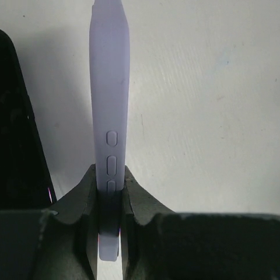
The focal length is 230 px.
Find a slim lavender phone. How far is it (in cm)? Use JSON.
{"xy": [110, 87], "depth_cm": 7.2}
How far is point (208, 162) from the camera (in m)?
0.251
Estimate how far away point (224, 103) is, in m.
0.247
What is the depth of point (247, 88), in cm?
25.6
